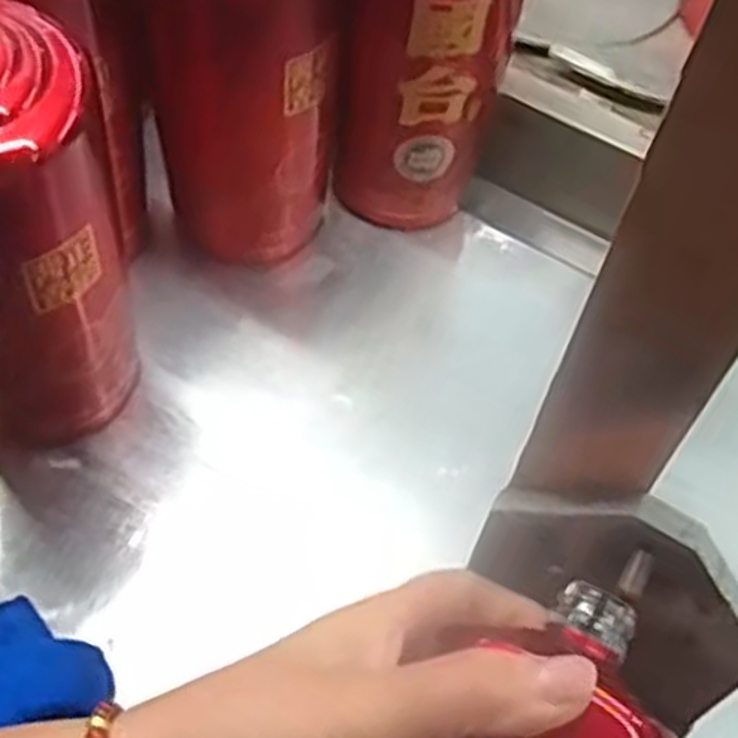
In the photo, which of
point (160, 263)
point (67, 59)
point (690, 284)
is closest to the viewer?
point (690, 284)

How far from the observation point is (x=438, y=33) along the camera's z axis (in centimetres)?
41.5

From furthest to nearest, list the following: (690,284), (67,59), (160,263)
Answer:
(160,263) → (67,59) → (690,284)

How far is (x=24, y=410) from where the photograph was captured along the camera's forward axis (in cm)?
41.6

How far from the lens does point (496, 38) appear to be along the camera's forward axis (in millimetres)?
436

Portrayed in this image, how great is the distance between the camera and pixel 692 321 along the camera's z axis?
0.242 m

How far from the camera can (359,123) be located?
1.580 ft

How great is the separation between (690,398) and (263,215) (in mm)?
262

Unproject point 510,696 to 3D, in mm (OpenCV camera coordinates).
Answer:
(35, 82, 249)

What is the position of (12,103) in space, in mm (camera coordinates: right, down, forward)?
(-110, -82, 316)

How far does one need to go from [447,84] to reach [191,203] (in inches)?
5.21

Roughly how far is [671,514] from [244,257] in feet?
0.872

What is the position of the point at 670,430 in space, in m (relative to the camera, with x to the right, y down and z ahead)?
(0.083, 0.017, 0.275)

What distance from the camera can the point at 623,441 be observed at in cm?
29.1

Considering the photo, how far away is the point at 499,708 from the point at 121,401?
26.2 cm

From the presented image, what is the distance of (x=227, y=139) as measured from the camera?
1.451 feet

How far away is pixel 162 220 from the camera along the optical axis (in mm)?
509

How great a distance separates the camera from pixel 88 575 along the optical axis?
419mm

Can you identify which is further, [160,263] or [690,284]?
[160,263]

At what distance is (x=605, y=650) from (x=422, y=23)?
0.834 feet

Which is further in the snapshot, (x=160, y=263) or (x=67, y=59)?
(x=160, y=263)

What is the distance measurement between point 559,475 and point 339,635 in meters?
0.084
